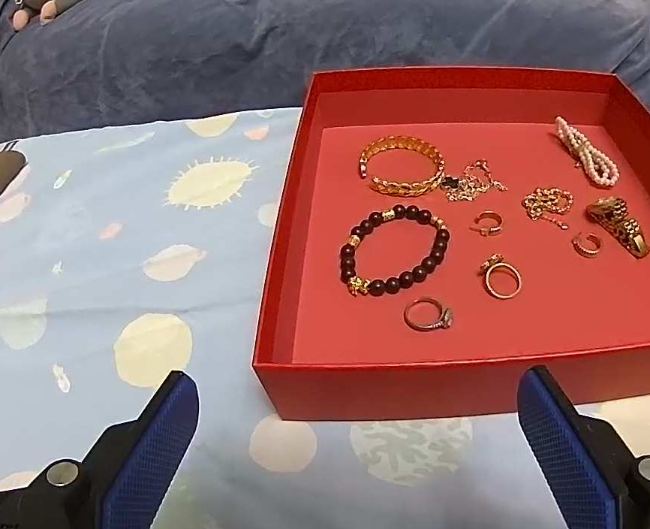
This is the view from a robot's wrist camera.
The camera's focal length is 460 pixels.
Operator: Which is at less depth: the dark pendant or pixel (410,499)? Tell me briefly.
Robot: It looks like pixel (410,499) is nearer.
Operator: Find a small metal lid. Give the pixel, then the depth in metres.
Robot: I can't answer that: there isn't a small metal lid in the photo.
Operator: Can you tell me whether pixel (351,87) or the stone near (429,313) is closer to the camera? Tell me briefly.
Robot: That's the stone near (429,313).
